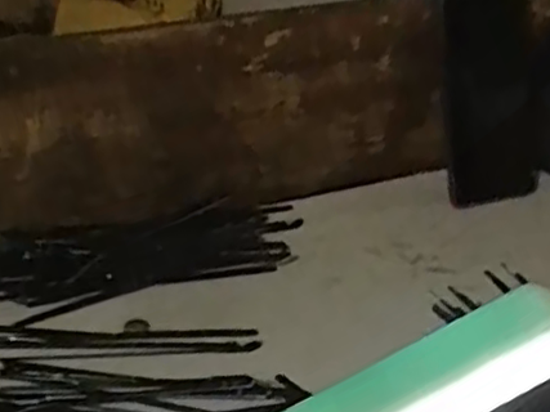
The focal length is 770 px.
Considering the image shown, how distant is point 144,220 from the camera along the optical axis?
59.9 cm

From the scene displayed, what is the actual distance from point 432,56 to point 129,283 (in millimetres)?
312

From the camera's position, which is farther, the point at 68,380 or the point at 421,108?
the point at 421,108

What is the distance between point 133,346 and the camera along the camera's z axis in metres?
0.485

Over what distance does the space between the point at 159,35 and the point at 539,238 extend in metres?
0.319

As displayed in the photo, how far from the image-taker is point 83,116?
0.548 m

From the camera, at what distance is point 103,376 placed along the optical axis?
460mm

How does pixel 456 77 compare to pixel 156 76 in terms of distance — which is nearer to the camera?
pixel 156 76

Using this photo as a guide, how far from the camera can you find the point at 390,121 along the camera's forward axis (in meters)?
0.662

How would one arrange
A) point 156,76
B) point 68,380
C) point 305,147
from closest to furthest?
point 68,380 → point 156,76 → point 305,147

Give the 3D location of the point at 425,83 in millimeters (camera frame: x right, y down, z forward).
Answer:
(125, -102, 655)

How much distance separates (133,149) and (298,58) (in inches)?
5.71

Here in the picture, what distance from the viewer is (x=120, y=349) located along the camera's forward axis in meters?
0.482

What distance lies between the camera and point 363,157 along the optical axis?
2.198ft

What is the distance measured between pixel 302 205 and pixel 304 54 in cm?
12.1

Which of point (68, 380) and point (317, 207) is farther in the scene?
point (317, 207)

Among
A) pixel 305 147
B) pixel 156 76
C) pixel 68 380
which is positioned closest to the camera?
pixel 68 380

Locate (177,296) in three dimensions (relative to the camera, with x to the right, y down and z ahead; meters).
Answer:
(-0.068, 0.063, 0.529)

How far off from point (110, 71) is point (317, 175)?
204 millimetres

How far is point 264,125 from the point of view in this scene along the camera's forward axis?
0.607 metres

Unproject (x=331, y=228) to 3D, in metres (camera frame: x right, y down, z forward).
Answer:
(0.044, 0.018, 0.598)

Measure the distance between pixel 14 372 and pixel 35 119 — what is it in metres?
0.178

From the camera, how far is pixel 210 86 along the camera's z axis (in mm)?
577
